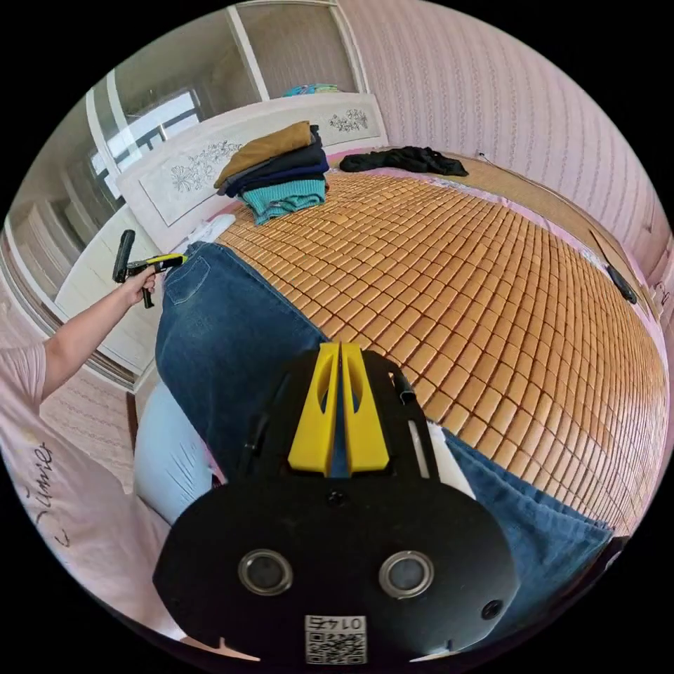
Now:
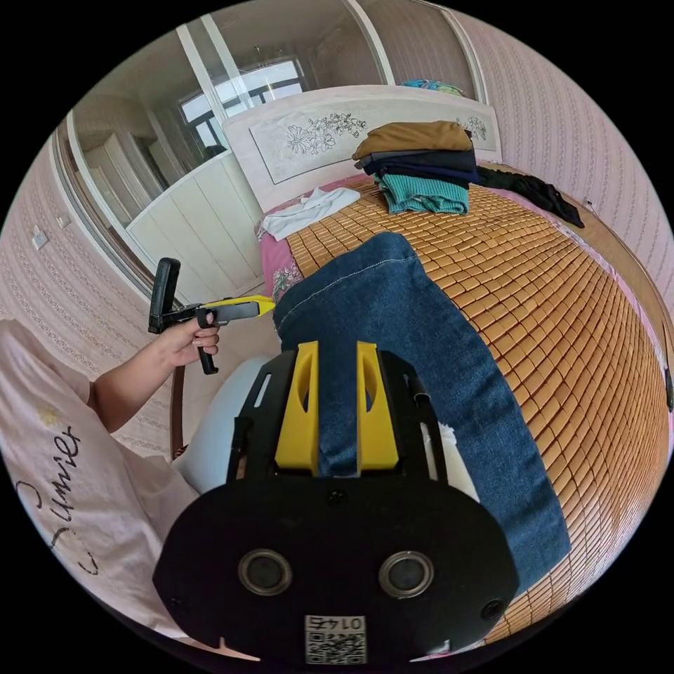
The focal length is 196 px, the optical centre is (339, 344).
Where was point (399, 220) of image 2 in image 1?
[262, 230]
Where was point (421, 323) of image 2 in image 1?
[249, 312]
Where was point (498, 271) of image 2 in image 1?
[342, 241]
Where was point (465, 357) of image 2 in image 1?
[284, 327]
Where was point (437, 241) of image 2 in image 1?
[288, 237]
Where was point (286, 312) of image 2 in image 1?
[164, 339]
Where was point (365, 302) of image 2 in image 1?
[210, 311]
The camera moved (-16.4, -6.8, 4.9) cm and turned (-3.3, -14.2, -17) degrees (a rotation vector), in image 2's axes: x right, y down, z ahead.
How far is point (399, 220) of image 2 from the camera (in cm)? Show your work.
Match in image 1: (262, 230)
Lens distortion: too large to triangulate
Estimated depth ≈ 48.4 cm
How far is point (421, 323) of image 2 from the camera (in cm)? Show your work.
Match in image 1: (249, 312)
Lens distortion: too large to triangulate
Estimated depth ≈ 26.7 cm
